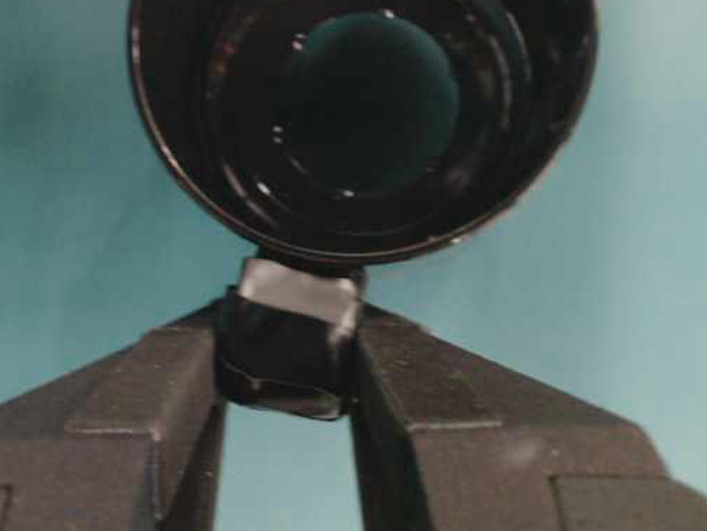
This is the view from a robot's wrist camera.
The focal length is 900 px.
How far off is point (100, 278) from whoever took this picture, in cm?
20.3

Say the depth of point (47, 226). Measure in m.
0.203

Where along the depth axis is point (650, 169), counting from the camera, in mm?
210

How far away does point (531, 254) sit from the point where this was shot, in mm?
207

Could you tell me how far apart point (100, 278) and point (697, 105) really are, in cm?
14.2

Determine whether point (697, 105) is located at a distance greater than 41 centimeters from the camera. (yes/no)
No.

